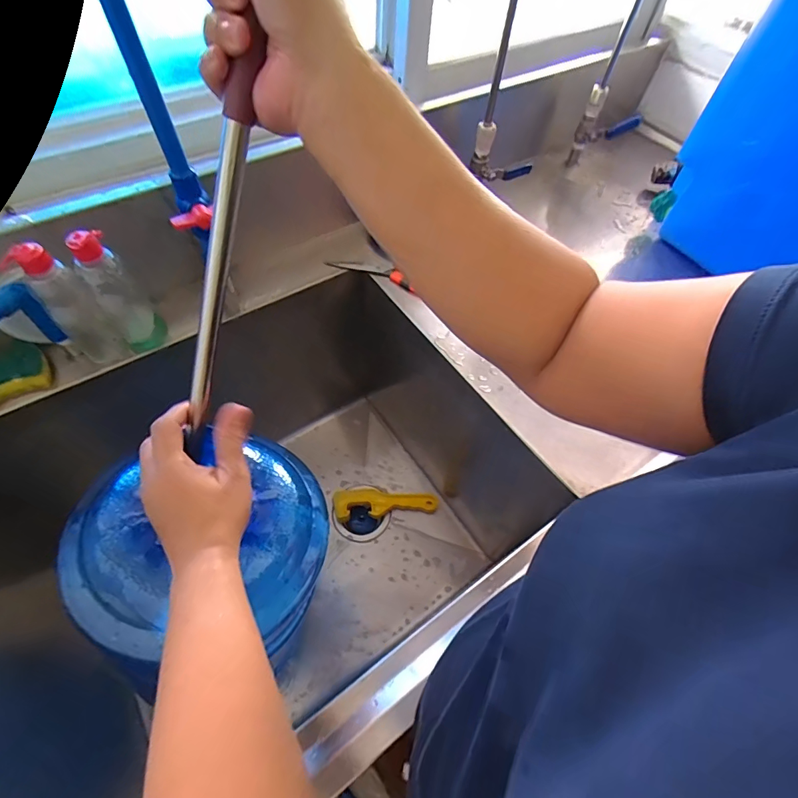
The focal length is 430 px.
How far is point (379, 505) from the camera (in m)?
0.838
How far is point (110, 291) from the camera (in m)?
0.477
